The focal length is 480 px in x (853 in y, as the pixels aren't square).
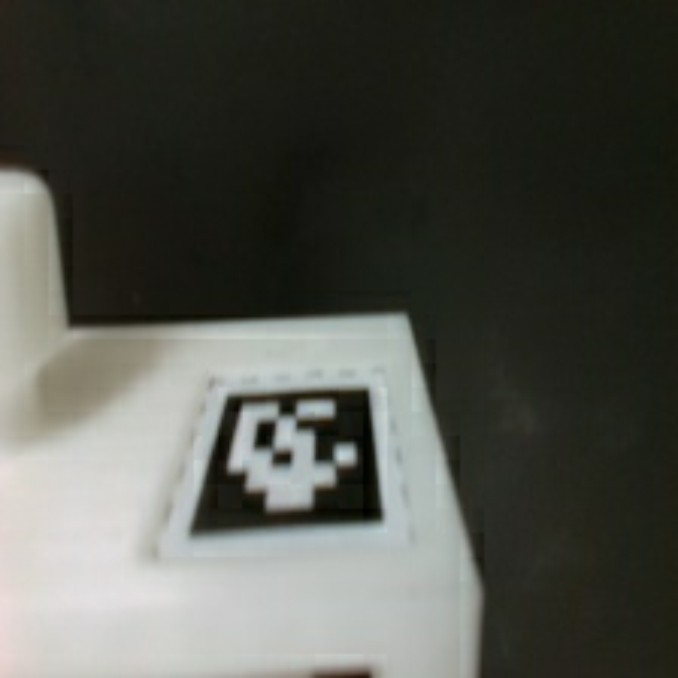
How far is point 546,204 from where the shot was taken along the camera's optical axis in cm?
12.5

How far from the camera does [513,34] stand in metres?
0.12

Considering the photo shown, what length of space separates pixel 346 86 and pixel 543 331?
66 mm

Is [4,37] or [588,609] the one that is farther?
[588,609]

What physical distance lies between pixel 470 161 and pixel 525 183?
0.01m

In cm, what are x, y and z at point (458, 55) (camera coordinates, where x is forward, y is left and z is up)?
(11.7, -2.8, 3.8)

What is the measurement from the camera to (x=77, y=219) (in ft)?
0.41

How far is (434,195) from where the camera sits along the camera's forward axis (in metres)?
0.12

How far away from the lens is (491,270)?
0.423ft

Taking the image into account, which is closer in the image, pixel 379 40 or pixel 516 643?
pixel 379 40

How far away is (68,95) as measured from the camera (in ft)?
0.39

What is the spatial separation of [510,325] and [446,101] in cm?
3.9

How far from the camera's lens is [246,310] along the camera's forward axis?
0.426ft

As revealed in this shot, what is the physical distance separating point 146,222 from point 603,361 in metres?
0.13

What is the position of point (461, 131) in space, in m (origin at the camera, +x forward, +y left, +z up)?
(0.121, -0.030, 0.029)

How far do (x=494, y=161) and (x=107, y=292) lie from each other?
0.10m

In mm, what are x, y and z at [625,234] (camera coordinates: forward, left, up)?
(127, -75, 15)

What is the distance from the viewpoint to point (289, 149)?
0.398 ft

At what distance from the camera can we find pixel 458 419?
0.453 feet

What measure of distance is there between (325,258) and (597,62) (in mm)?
73

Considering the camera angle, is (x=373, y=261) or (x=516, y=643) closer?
(x=373, y=261)
